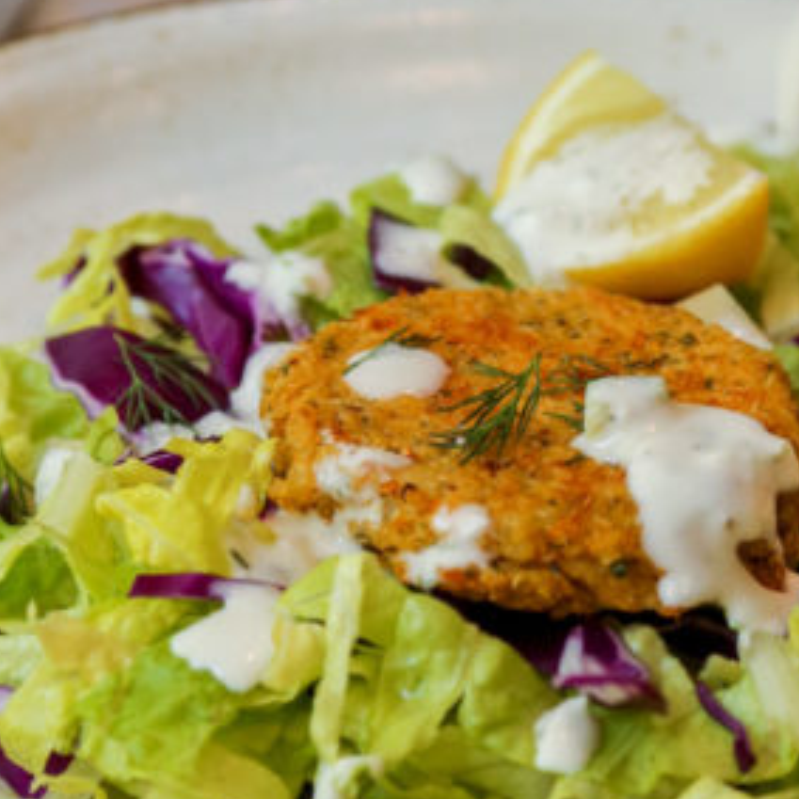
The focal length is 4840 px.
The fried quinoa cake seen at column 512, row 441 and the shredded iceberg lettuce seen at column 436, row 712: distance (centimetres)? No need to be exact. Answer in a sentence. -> It's about 4 cm.
